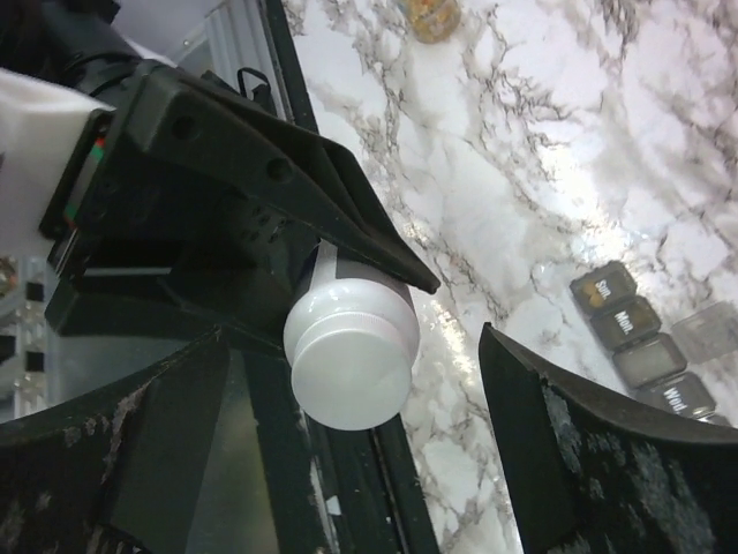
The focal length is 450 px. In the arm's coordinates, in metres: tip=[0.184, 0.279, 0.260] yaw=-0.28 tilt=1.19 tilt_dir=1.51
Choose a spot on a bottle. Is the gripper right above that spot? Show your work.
Bottle: at (352, 329)
Where the gripper would land: (353, 339)
Gap right in the image ≈ 0.007 m
Gap up in the image ≈ 0.002 m
Image right, in the arm's axes = (cos(yaw), sin(yaw)) = (cos(-0.28), sin(-0.28)) = (0.961, -0.276)
Image up, in the arm's axes = (-sin(yaw), cos(yaw)) = (0.276, 0.961)
Move = gap right · image right + gap up · image up = 0.007 · (0.961, -0.276) + 0.002 · (0.276, 0.961) = (0.007, 0.000) m
Goal = tip + move = (0.184, 0.279) + (0.007, 0.000) = (0.191, 0.279) m
Length of the move = √(0.007² + 0.000²) = 0.007 m
Lined up (within 0.02 m)? 0.007 < 0.02, so yes
